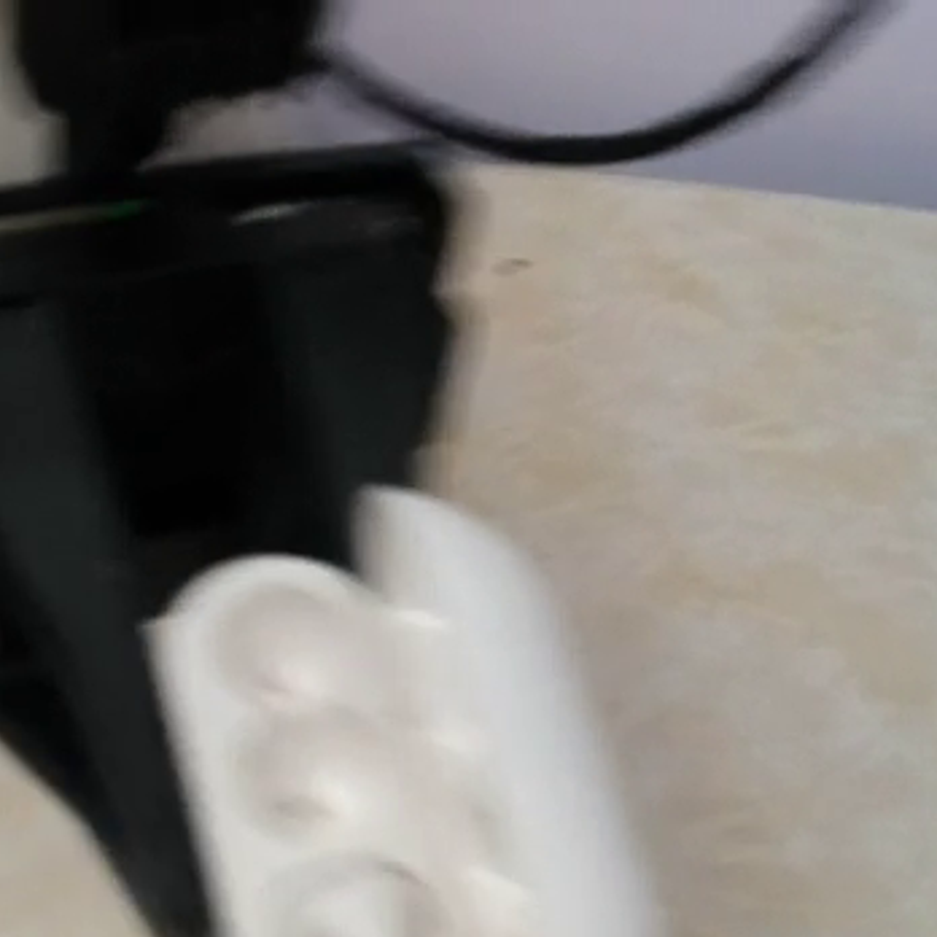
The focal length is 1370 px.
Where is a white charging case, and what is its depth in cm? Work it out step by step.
Position in the image: (442, 927)
Edges: (213, 897), (612, 773)
Span in pixels = √((612 − 213)² + (897 − 773)²) = 418 px
Real span ≈ 4.0 cm
Depth = focal length × real span / span in pixels = 1370 × 4.0 / 418 = 13.1 cm
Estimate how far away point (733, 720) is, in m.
0.454
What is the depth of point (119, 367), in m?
0.175
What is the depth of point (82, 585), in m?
0.151
